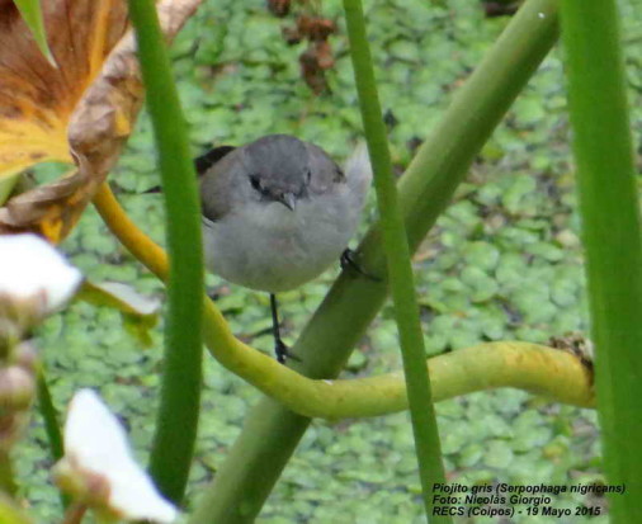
(1) Depth of the green plant stem at pixel (51, 424) from the viewer?
[a] 2492 mm
[b] 821 mm
[c] 471 mm
[d] 1430 mm
Solution: c
(2) What's your best estimate of how long the small white petal at pixel (112, 459) is?
[a] 28 mm
[b] 44 mm
[c] 17 mm
[d] 69 mm
Solution: a
(3) Pick the nearer of the yellow plant stem at pixel (372, 388) and the small white petal at pixel (112, 459).
[a] the yellow plant stem
[b] the small white petal
Solution: b
